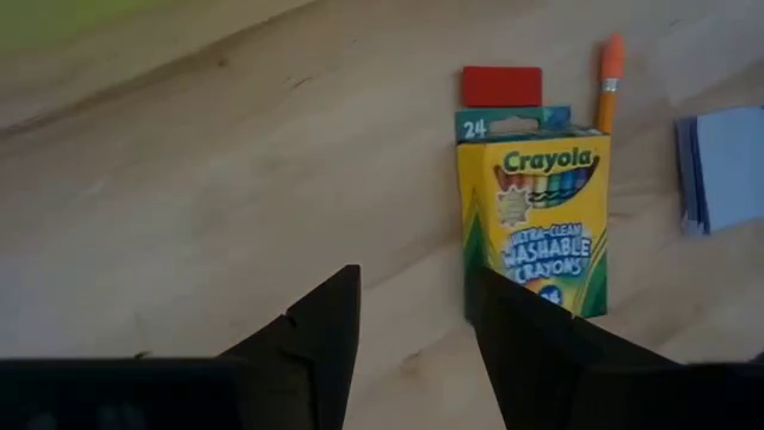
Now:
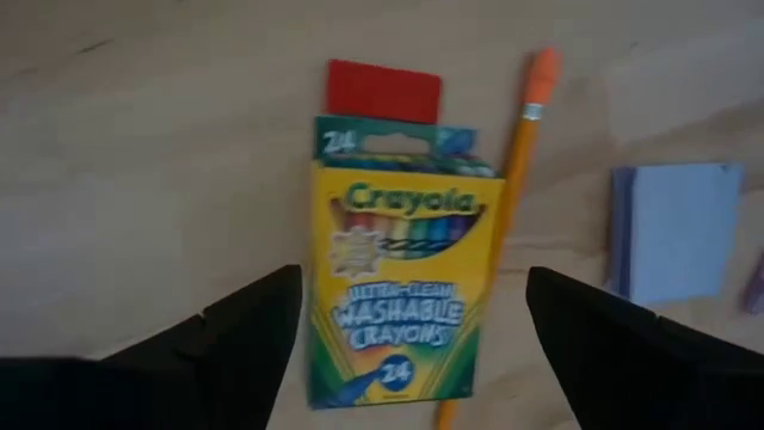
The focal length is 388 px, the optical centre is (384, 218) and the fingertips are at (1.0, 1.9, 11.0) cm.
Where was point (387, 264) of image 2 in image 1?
[534, 213]
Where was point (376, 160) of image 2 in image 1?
[516, 135]
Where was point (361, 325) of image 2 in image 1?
[521, 264]
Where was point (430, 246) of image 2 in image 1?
[563, 195]
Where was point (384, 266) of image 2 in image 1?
[532, 215]
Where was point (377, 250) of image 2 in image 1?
[527, 202]
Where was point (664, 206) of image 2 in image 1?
[721, 144]
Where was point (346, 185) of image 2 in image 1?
[504, 155]
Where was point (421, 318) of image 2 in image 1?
[563, 253]
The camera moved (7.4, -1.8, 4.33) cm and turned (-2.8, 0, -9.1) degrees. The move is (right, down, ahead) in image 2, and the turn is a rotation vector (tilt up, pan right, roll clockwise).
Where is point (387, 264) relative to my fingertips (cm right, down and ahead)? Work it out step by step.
Same point in image 1: (534, 213)
Lens distortion: small
With the camera's turn undone = (534, 213) rotated by (2.8, 0, 9.1) degrees = (534, 218)
Parallax in x = 534 - 387 = 147 px
Pixels from centre = 534 - 384 = 150 px
Depth = (focal length * move right - pixels from centre * move ahead) / parallax = (388 * 7.4 - 150 * 4.33) / 147 = (2871.2 - 649.5) / 147 = 2221.7 / 147 = 15.1 cm
Right of the camera = (x - centre x) * depth / focal length = (387 - 384) * 15.1 / 388 = 0.1 cm
Down from the camera = (y - centre y) * depth / focal length = (264 - 218) * 15.1 / 388 = 1.8 cm
Offset = (right, down, depth) - fingertips = (0.1, 1.8, 15.1) - (1.0, 1.9, 11.0) = (-0.9, -0.1, 4.1) cm
Between the fingers? no
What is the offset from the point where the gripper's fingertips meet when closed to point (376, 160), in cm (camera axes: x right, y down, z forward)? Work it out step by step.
Same point in image 1: (516, 135)
Lens distortion: small
With the camera's turn undone = (516, 135) rotated by (2.8, 0, 9.1) degrees = (530, 137)
Parallax in x = 530 - 376 = 154 px
Pixels from centre = 530 - 384 = 146 px
Depth = (focal length * move right - pixels from centre * move ahead) / parallax = (388 * 7.4 - 146 * 4.33) / 154 = (2871.2 - 632.18) / 154 = 2239.02 / 154 = 14.5 cm
Right of the camera = (x - centre x) * depth / focal length = (376 - 384) * 14.5 / 388 = -0.3 cm
Down from the camera = (y - centre y) * depth / focal length = (160 - 218) * 14.5 / 388 = -2.2 cm
Offset = (right, down, depth) - fingertips = (-0.3, -2.2, 14.5) - (1.0, 1.9, 11.0) = (-1.3, -4.1, 3.5) cm
Between the fingers? no
